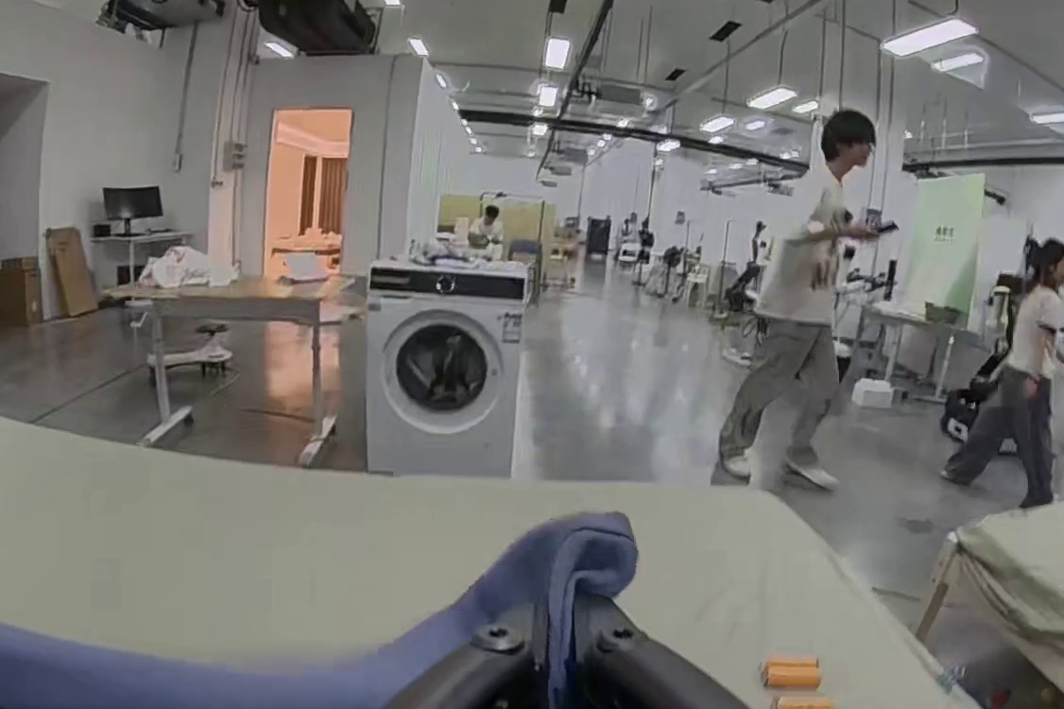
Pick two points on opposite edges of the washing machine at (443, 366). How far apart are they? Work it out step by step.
True size ≈ 58.0 cm
Opposite edges: (367, 364), (518, 369)
Size in the image = √((518 - 367)² + (369 - 364)²) = 151 px
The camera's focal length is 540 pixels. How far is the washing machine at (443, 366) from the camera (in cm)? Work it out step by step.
Depth = focal length · true size / size in the image = 540 · 58.0 / 151 = 207.4 cm
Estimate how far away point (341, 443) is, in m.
2.299
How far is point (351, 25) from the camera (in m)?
5.079
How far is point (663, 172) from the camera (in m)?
7.822
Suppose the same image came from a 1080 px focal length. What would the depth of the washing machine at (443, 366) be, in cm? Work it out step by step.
Depth = focal length · true size / size in the image = 1080 · 58.0 / 151 = 414.8 cm
